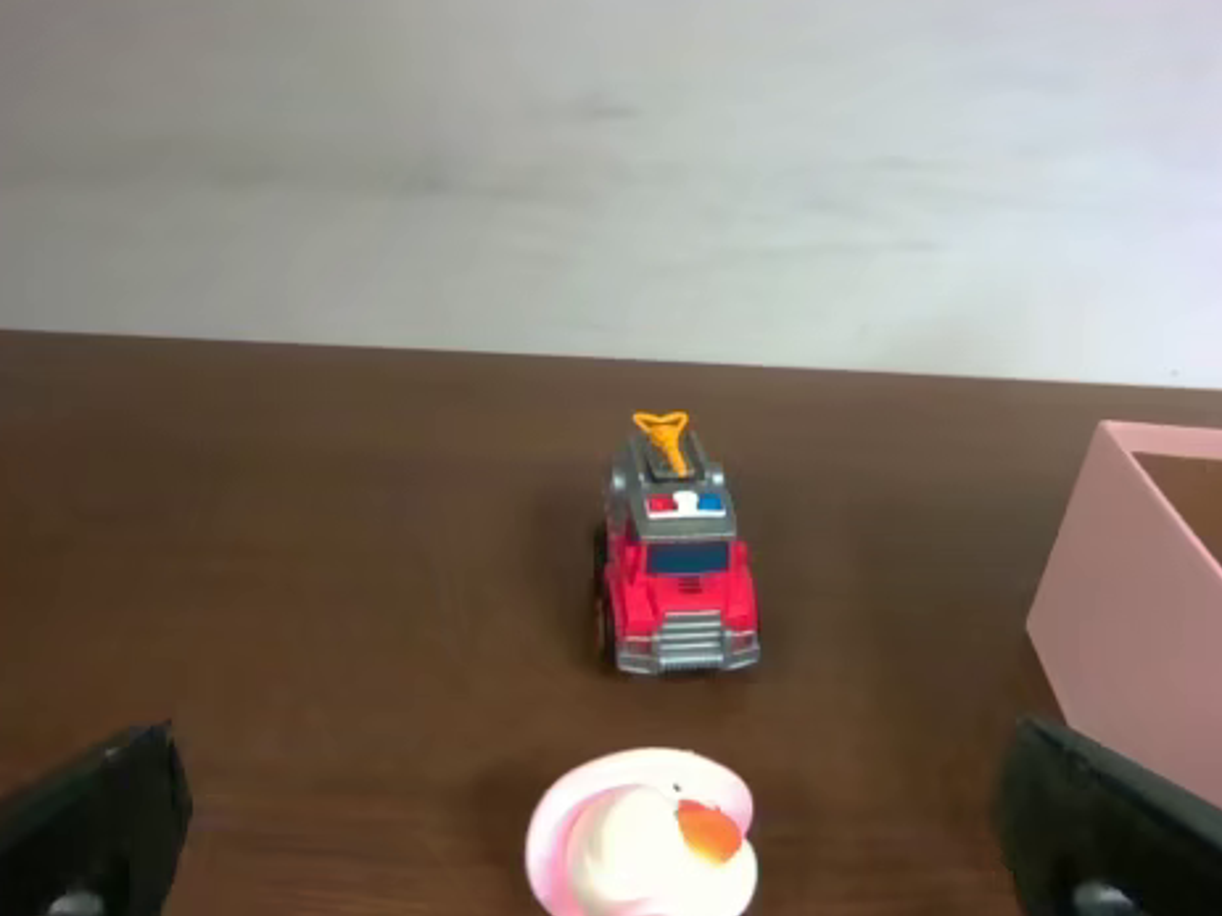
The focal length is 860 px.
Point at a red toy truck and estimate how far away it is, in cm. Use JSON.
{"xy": [679, 605], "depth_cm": 33.4}
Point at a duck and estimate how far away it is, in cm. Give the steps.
Position in the image: (637, 848)
Opposite edges: (526, 843), (750, 843)
Span in the image = 750 − 526 = 224 px
Real span ≈ 6.4 cm
Depth = focal length × real span ÷ span in the image = 860 × 6.4 ÷ 224 = 24.6 cm
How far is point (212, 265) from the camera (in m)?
0.621
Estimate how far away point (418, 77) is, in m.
0.547
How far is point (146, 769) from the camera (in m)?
0.088
